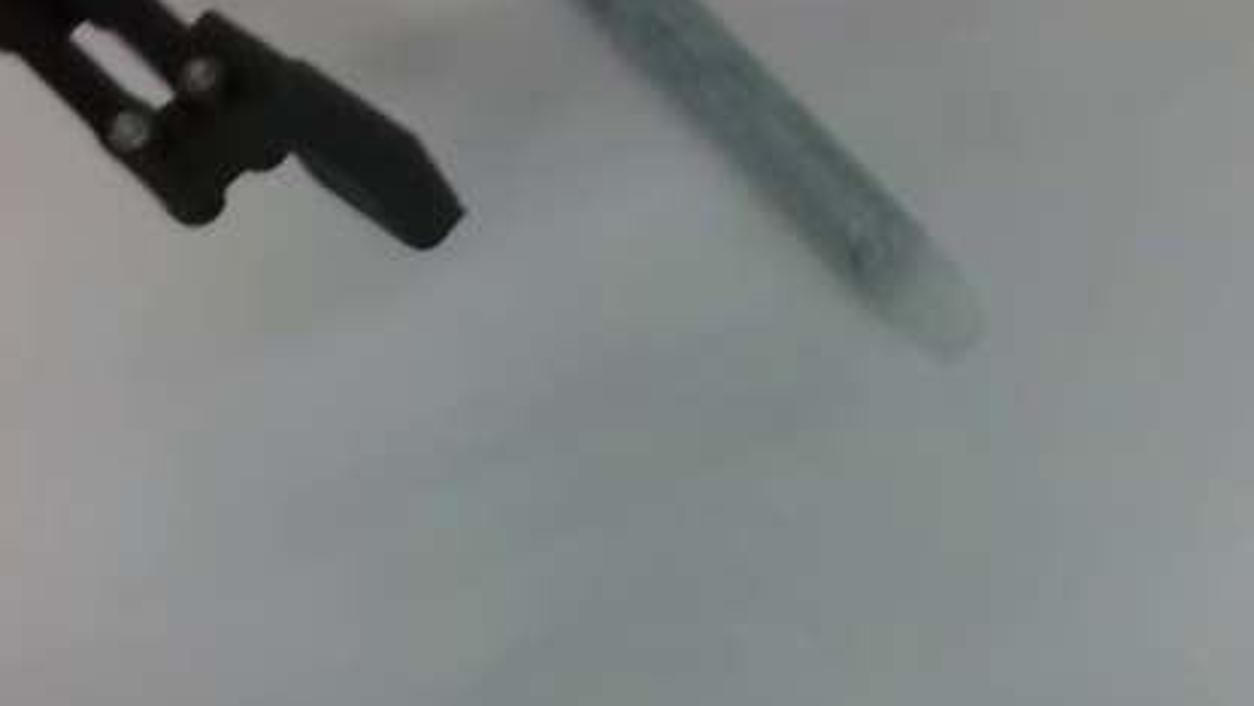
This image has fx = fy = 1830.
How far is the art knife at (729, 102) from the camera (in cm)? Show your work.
True size ≈ 1.5 cm
Endpoints: (703, 128), (764, 69)
Apparent size = √((764 − 703)² + (128 − 69)²) = 85 px
Depth = focal length × true size ÷ apparent size = 1830 × 1.5 ÷ 85 = 32.3 cm
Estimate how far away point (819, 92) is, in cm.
33.6
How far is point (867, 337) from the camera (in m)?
0.320
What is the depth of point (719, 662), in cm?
30.6
